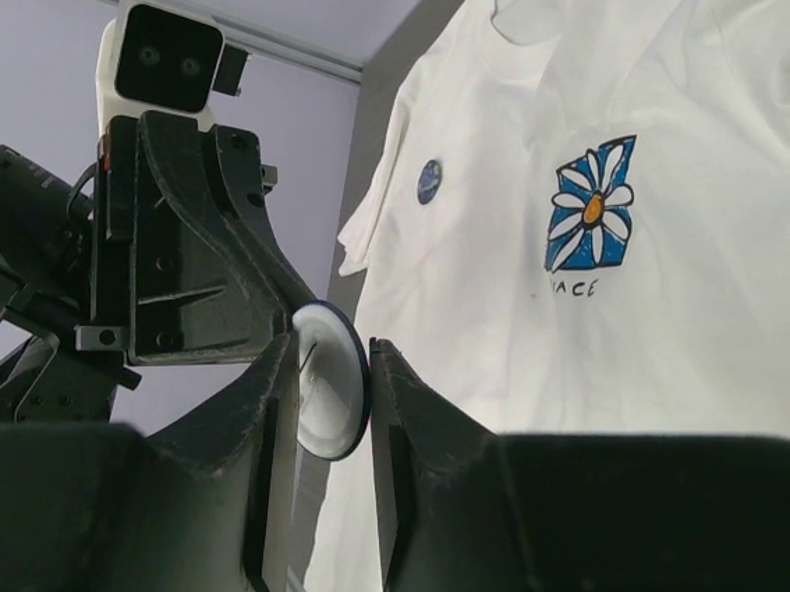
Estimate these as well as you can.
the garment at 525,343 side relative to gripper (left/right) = right
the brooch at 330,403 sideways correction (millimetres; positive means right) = -1
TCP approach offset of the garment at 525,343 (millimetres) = 115
